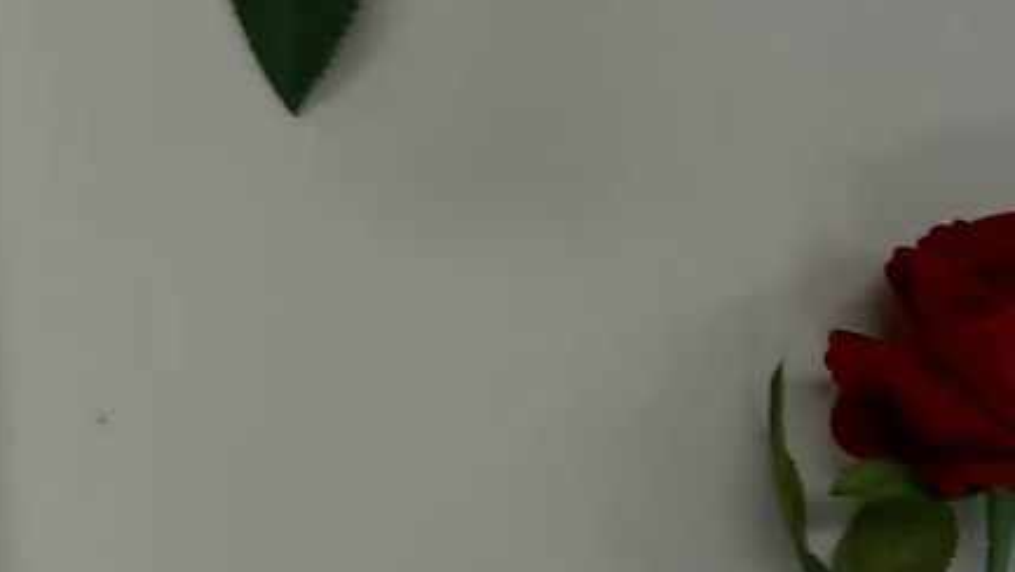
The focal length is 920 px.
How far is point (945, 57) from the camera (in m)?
0.263
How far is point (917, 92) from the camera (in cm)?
26.2
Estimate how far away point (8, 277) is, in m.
0.236
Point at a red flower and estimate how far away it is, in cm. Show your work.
Position in the image: (955, 312)
Opposite edges: (920, 242), (920, 472)
Span in pixels = 472 − 242 = 230 px
Actual span ≈ 6.2 cm
Depth = focal length × actual span / span in pixels = 920 × 6.2 / 230 = 24.8 cm
